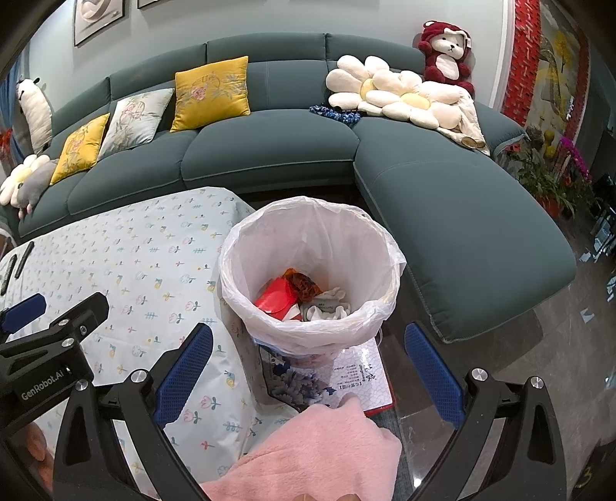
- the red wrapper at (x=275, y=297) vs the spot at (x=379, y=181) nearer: The red wrapper at (x=275, y=297).
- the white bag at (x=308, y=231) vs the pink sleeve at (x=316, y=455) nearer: The pink sleeve.
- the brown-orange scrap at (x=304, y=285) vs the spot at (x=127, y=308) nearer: The spot at (x=127, y=308).
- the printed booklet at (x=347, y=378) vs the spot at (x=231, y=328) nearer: The spot at (x=231, y=328).
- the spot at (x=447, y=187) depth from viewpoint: 58.6cm.
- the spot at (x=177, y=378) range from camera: 7.4cm.
